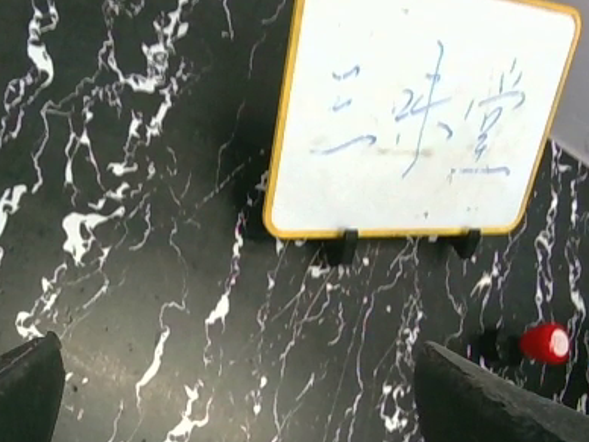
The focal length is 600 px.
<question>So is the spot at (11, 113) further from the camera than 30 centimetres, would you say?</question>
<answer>yes</answer>
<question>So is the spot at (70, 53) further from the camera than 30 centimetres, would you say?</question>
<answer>yes</answer>
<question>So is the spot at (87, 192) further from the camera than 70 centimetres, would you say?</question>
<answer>no</answer>
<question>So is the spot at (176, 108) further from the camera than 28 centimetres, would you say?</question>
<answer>yes</answer>
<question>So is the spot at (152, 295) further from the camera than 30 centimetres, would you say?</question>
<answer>yes</answer>
